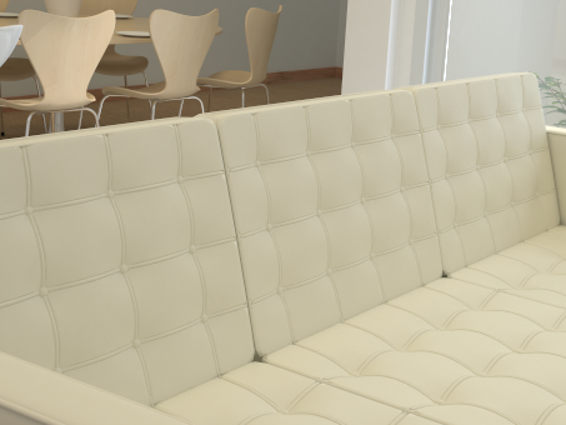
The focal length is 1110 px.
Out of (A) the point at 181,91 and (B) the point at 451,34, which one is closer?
(B) the point at 451,34

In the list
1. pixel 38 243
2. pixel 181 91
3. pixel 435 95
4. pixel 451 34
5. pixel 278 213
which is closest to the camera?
pixel 38 243

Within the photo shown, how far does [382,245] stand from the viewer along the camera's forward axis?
267 centimetres

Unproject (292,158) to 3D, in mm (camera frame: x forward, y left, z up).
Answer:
(2415, -22, 119)

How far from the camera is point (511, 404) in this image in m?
2.12

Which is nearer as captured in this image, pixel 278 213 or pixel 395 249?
pixel 278 213

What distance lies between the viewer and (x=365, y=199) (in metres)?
2.64

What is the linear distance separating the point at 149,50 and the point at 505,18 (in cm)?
400

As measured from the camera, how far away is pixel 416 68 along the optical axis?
5.39 meters

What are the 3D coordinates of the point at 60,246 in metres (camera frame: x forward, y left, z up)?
(1.90, 0.37, -0.06)

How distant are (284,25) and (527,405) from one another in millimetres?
7985

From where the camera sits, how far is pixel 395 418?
6.70 ft

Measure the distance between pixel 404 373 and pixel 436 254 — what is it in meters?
0.67

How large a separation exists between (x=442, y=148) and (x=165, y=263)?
110 cm

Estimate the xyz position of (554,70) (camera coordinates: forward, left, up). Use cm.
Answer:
(502, -126, 66)

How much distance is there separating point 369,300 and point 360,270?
3.0 inches

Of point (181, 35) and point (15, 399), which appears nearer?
point (15, 399)

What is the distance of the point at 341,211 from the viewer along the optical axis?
100 inches

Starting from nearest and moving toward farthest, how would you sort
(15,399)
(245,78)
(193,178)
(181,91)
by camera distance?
1. (15,399)
2. (193,178)
3. (181,91)
4. (245,78)

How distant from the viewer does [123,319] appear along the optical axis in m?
1.99

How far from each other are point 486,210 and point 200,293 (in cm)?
122

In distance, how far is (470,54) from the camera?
5266mm

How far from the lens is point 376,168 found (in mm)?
2670
